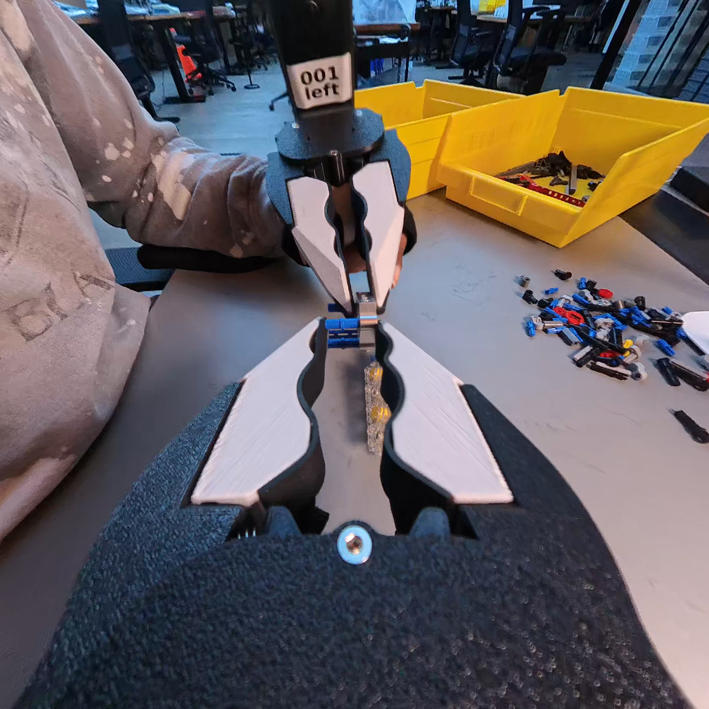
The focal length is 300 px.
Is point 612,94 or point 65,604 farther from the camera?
point 612,94

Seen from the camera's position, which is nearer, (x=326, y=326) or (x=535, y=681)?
(x=535, y=681)

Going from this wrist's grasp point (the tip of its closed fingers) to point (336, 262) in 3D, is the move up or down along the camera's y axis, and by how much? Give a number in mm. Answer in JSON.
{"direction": "up", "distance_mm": 35}

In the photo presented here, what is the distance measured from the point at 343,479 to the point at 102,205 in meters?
0.381

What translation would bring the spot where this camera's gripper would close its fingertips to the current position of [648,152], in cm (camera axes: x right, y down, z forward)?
(29.9, -19.1, 15.0)

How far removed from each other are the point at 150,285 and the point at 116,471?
300mm

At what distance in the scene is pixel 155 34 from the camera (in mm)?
3378

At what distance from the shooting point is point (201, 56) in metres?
4.102

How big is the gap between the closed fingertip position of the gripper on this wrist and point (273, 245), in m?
0.220

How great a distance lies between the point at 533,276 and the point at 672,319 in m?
0.120

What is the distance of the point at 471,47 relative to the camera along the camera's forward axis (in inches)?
131.35

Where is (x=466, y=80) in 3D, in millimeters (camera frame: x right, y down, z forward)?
(1419, -3455, 3753)

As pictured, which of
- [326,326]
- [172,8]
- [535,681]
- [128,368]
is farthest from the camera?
[172,8]

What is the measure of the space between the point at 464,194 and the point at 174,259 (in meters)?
0.387

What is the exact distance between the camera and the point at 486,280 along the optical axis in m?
0.323

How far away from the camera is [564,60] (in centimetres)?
245.2

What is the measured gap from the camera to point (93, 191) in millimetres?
296

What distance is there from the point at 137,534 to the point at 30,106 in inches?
11.90

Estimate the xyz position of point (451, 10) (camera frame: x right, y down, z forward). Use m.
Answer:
(1.430, -5.060, 4.371)

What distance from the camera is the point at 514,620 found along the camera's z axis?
0.142 ft

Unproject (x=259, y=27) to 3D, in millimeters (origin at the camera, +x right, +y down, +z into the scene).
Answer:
(-1431, -4941, 4495)

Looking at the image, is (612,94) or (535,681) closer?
(535,681)

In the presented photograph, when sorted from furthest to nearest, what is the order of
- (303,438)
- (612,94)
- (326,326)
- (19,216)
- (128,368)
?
(612,94)
(128,368)
(19,216)
(326,326)
(303,438)

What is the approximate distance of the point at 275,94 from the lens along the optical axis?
406.4 centimetres

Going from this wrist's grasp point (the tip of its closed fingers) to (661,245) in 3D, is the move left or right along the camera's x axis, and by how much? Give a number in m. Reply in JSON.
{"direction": "right", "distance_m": 0.371}

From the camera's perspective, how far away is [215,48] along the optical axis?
4.146 metres

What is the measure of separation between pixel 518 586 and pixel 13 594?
24.8 cm
